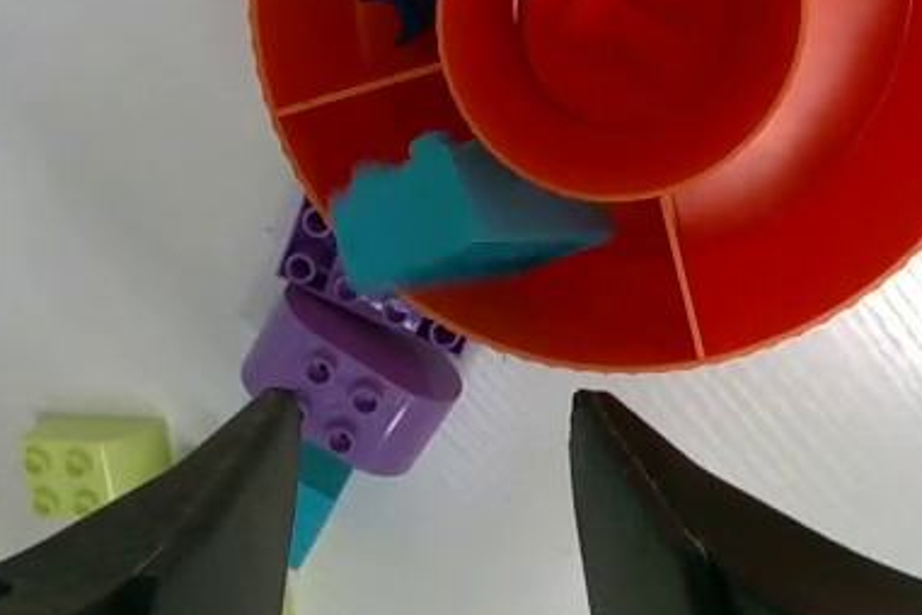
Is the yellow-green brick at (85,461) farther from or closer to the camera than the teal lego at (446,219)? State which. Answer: farther
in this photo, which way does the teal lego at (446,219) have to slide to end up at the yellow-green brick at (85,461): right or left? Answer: left
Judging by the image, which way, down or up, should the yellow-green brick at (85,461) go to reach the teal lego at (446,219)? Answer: up
